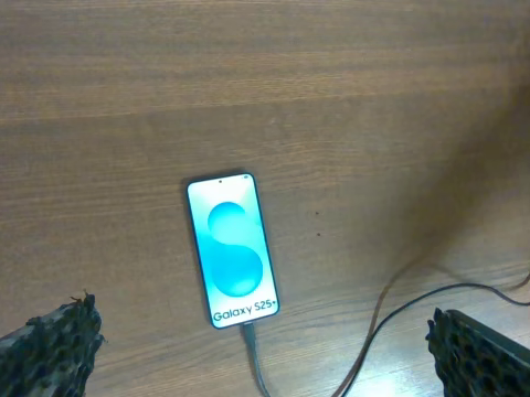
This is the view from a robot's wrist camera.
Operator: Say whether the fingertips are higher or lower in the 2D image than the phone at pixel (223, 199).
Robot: lower
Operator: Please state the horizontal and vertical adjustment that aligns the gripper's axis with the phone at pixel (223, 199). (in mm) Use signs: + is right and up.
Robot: -52, -97
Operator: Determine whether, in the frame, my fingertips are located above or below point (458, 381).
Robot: above
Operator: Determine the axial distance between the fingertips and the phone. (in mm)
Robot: 275
